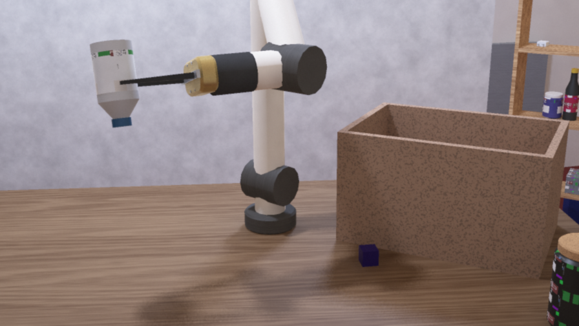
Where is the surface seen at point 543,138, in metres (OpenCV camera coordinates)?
(0.501, -0.049, 1.366)

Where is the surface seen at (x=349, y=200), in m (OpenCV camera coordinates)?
(0.114, 0.071, 1.321)

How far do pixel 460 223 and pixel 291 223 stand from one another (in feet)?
1.128

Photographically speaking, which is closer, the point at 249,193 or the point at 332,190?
the point at 249,193

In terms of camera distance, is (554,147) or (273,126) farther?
(273,126)

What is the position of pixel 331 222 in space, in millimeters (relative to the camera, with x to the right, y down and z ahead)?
(87, 123, 1444)

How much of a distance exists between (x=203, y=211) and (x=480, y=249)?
0.598 meters

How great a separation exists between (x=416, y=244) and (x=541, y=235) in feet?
0.729

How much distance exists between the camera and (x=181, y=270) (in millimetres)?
1245

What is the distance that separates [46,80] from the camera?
1875mm

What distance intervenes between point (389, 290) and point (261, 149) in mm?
380

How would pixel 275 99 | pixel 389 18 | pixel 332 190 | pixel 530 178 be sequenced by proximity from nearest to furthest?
1. pixel 530 178
2. pixel 275 99
3. pixel 332 190
4. pixel 389 18

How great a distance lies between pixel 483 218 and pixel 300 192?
1.675 feet

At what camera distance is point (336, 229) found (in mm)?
1352

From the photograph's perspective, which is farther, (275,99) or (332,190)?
(332,190)

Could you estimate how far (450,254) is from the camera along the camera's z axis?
1259 millimetres

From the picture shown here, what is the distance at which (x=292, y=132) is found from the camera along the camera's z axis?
1.965 meters

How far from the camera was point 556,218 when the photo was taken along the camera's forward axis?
1368 millimetres

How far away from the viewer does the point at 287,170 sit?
1372 mm

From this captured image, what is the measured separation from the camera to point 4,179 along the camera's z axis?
6.412 feet

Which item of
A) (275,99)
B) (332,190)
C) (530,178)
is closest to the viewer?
(530,178)

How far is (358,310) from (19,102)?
4.007 ft

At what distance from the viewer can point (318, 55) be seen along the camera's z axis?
3.752ft
